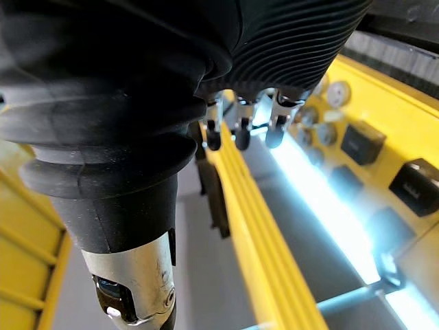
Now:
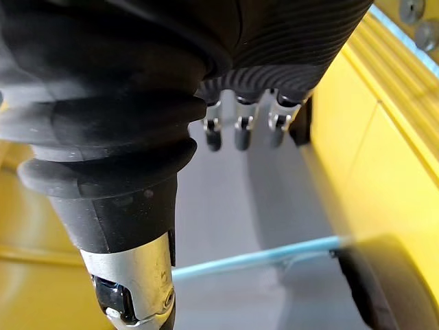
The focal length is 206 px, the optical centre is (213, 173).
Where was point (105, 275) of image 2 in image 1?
on the gripper
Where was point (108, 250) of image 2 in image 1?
on the gripper
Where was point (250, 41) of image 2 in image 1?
on the gripper
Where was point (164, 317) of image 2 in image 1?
on the gripper
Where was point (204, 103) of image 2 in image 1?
on the gripper
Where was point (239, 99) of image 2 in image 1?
on the gripper
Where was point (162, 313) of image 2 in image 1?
on the gripper
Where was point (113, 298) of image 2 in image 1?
on the gripper
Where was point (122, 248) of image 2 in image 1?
on the gripper
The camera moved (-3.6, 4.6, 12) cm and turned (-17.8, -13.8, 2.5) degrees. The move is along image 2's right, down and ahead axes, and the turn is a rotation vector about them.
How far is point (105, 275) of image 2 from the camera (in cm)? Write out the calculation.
Same point in image 1: it moves with the camera, so can't triangulate
Depth by eye ≈ 7.5 cm
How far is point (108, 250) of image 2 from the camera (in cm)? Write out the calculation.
Same point in image 1: it moves with the camera, so can't triangulate
Depth by eye ≈ 7.0 cm
